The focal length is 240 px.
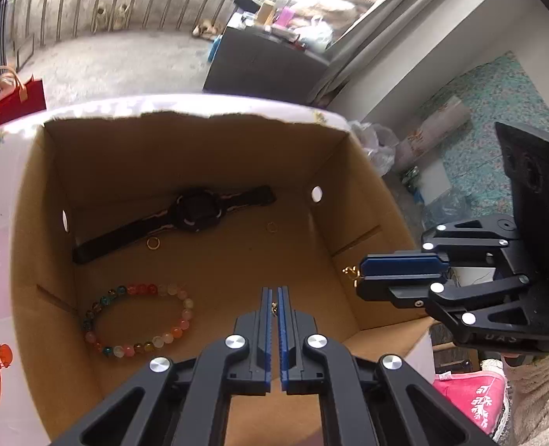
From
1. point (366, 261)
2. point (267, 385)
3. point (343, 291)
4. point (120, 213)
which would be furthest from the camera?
point (343, 291)

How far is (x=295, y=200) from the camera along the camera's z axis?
0.34m

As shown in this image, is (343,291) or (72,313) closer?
(72,313)

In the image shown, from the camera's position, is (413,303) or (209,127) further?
(209,127)

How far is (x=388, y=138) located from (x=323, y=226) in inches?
59.57

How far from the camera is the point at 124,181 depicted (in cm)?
19.3

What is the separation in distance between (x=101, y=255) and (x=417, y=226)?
1.81 metres

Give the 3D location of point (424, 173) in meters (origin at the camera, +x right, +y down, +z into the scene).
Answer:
(1.203, -0.413, 1.639)

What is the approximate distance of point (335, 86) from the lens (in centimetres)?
139.7

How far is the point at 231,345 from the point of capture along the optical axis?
0.236 ft

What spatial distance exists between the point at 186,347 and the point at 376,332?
0.20 meters

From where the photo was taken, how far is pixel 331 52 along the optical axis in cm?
120.6

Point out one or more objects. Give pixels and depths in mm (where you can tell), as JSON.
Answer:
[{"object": "open cardboard box", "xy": [352, 225], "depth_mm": 274}, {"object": "black wristwatch", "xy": [196, 210], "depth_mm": 243}, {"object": "multicolour bead bracelet", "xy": [138, 319]}]

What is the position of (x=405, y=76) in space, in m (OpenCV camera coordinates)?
(0.783, -0.890, 1.082)

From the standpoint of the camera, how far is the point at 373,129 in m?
1.36

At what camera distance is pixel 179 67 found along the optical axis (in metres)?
1.22

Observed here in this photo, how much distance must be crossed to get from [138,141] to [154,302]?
145 millimetres

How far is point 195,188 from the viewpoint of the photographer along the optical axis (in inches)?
9.90
